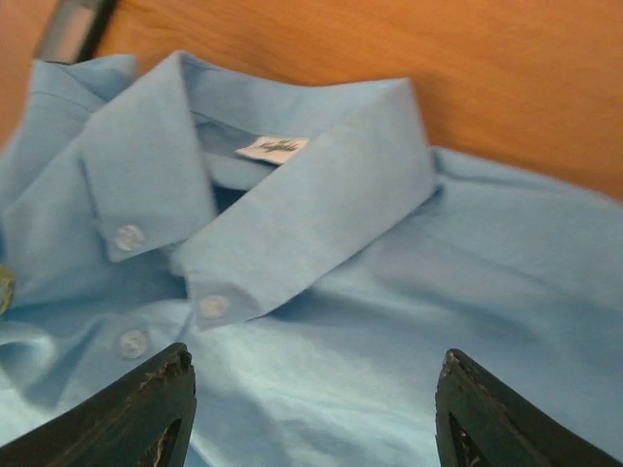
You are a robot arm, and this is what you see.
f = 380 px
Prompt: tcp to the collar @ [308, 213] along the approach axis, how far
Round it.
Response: 7 cm

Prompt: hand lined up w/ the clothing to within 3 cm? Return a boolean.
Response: true

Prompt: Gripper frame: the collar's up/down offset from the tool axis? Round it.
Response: up by 1 cm

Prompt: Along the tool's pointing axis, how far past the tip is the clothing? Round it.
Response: 6 cm

